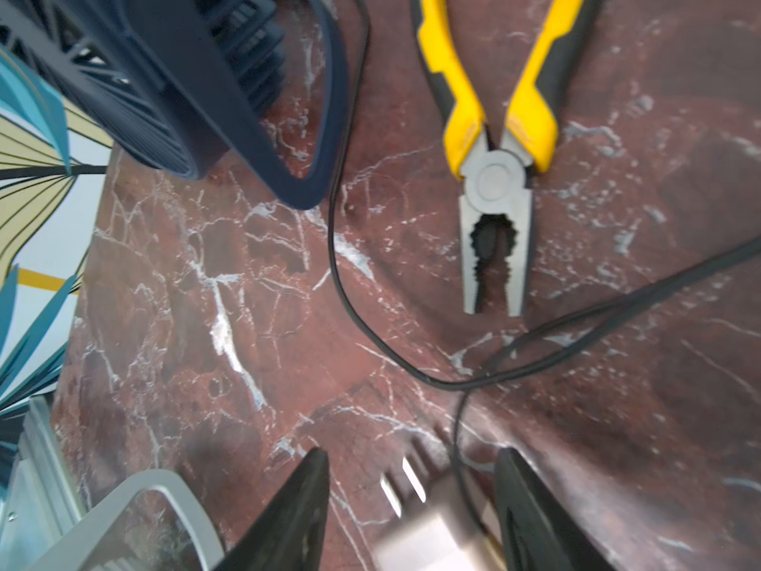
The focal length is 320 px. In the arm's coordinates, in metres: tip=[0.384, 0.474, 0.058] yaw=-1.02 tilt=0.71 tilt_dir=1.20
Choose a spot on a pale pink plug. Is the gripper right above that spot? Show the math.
Pale pink plug: at (431, 524)
Spot straight below the gripper: (458, 422)
Offset right in the picture ≈ -0.013 m
Offset up in the picture ≈ -0.042 m
Picture right, in the arm's axes = (cos(yaw), sin(yaw)) = (cos(-1.02), sin(-1.02)) = (0.523, -0.852)
Picture up, in the arm's axes = (-sin(yaw), cos(yaw)) = (0.852, 0.523)
Move = offset right × picture right + offset up × picture up = -0.013 × (0.523, -0.852) + (-0.042) × (0.852, 0.523) = (-0.043, -0.011) m
Goal = tip + move = (0.384, 0.474) + (-0.043, -0.011) = (0.341, 0.463) m
Distance to move = √((-0.043)² + (-0.011)²) = 0.044 m
Lined up (within 0.02 m)? 0.044 ≥ 0.02, so no
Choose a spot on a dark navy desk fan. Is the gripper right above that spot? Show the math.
Dark navy desk fan: at (183, 74)
Spot straight below the gripper: (458, 422)
Offset right in the picture ≈ -0.065 m
Offset up in the picture ≈ 0.112 m
Picture right, in the arm's axes = (cos(yaw), sin(yaw)) = (cos(-1.02), sin(-1.02)) = (0.523, -0.852)
Picture up, in the arm's axes = (-sin(yaw), cos(yaw)) = (0.852, 0.523)
Move = offset right × picture right + offset up × picture up = -0.065 × (0.523, -0.852) + 0.112 × (0.852, 0.523) = (0.061, 0.114) m
Goal = tip + move = (0.384, 0.474) + (0.061, 0.114) = (0.445, 0.588) m
Distance to move = √(0.061² + 0.114²) = 0.129 m
Lined up (within 0.02 m)? 0.129 ≥ 0.02, so no
